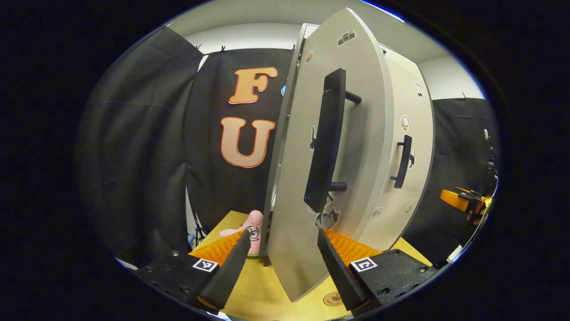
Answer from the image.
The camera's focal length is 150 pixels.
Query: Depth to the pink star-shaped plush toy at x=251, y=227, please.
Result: 463 millimeters, roughly.
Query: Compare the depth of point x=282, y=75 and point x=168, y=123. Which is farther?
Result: Point x=282, y=75 is more distant.
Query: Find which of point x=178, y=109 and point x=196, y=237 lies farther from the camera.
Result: Point x=196, y=237.
